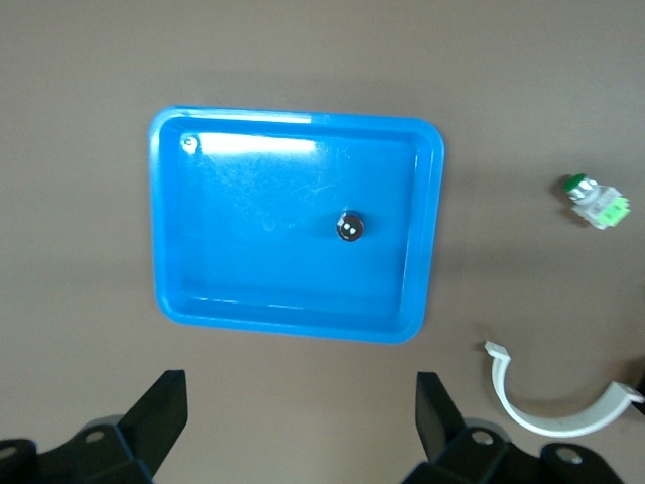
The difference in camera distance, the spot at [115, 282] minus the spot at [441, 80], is 8.7 cm.
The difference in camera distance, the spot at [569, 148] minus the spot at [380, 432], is -10.3 cm.
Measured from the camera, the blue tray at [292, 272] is 49.8 cm away.
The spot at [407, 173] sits 45.8 cm from the camera.
